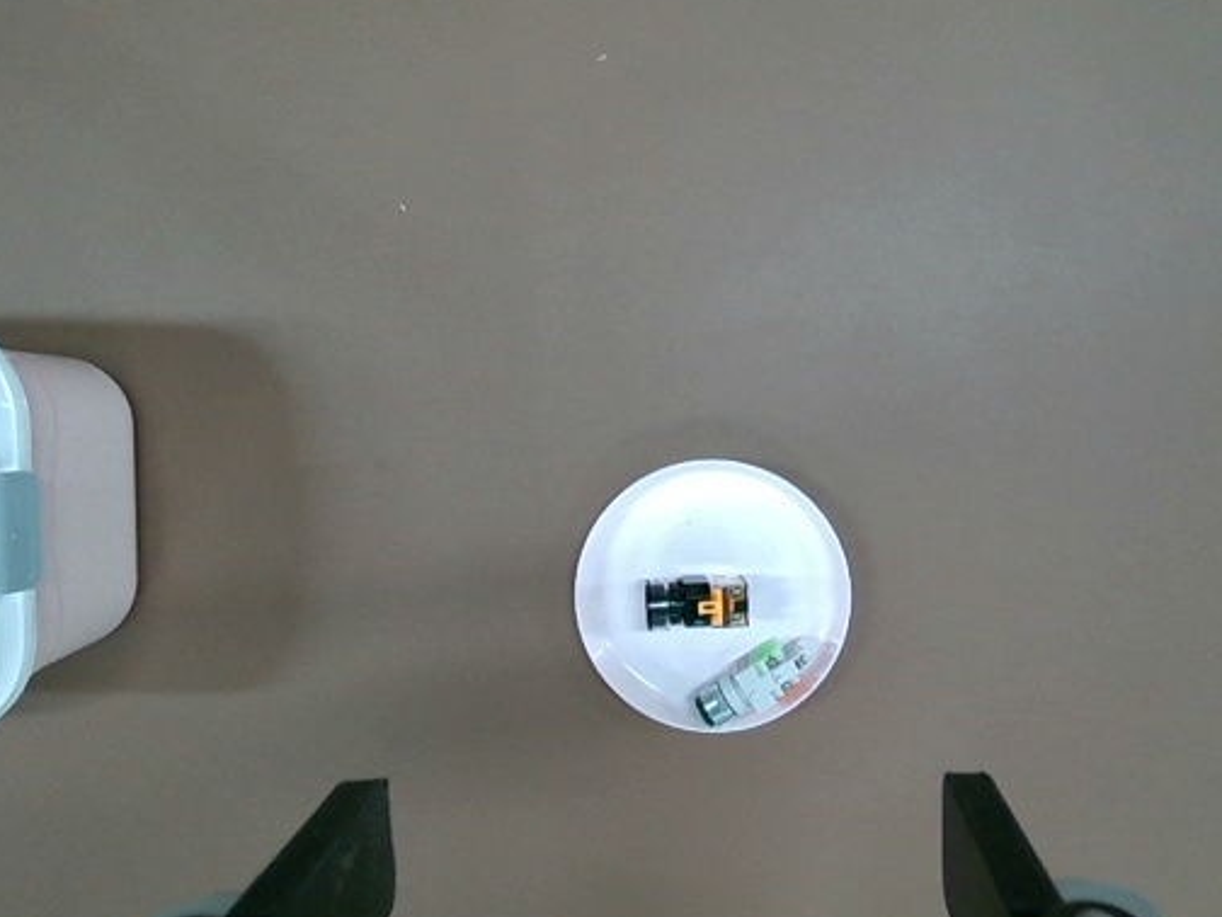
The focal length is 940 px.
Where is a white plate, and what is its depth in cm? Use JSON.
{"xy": [699, 515], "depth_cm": 63.9}
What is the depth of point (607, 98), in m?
0.63
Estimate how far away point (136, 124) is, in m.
0.64
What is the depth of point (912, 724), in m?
0.65
